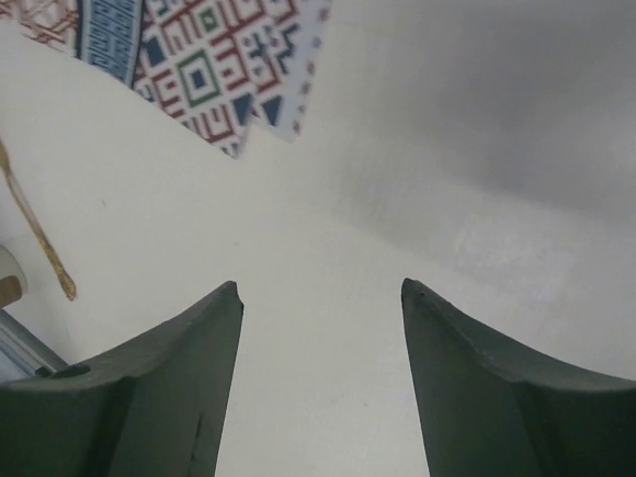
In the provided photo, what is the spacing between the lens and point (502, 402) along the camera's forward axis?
63mm

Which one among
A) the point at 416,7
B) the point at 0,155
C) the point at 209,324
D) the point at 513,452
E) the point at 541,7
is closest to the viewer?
the point at 513,452

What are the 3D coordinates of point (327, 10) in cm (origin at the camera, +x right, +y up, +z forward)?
(0.4, 9.7, 18.0)

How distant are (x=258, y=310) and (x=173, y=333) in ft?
0.629

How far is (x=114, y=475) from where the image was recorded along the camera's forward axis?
63 millimetres

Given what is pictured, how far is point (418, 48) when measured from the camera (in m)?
0.167

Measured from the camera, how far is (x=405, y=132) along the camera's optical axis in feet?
0.602

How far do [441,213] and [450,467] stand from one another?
0.392ft

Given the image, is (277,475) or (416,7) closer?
(416,7)

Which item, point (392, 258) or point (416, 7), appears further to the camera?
point (392, 258)

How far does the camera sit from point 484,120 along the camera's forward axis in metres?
0.165

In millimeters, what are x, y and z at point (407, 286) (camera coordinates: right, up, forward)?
(29, -15, 137)

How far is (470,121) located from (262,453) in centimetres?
31.4

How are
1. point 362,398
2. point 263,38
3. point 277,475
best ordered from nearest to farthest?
point 263,38 < point 362,398 < point 277,475

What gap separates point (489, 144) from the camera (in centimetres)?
16.7

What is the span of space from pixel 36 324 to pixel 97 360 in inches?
21.32

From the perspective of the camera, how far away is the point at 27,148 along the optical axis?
1.191ft

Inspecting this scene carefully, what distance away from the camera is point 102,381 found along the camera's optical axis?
2.48 inches

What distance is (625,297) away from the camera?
0.163m

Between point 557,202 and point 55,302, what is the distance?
48.8 cm

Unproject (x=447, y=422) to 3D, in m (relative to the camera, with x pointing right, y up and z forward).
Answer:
(0.028, -0.040, 0.091)

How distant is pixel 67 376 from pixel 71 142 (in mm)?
307

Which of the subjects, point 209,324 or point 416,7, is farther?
point 416,7
